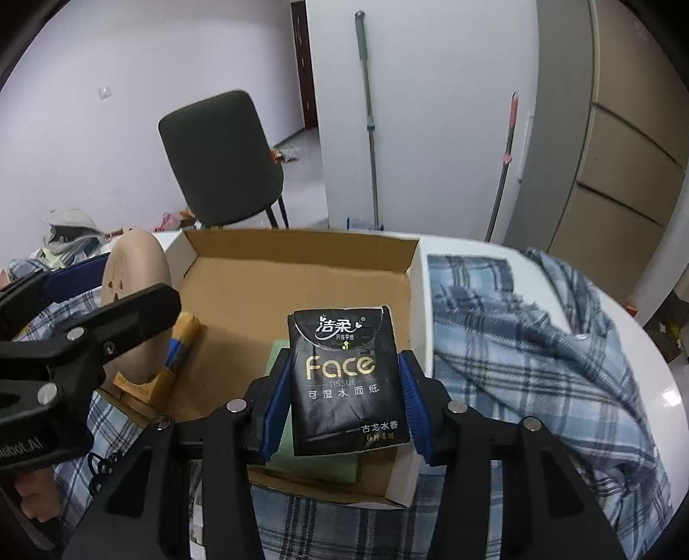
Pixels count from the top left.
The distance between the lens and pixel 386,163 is 111.9 cm.
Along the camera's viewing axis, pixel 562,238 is 62.2 cm out.
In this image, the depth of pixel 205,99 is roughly 61.3 cm.
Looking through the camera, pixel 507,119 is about 78.2 cm away.
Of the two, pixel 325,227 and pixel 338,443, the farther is pixel 325,227.
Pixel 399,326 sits 19.6 cm from the camera.
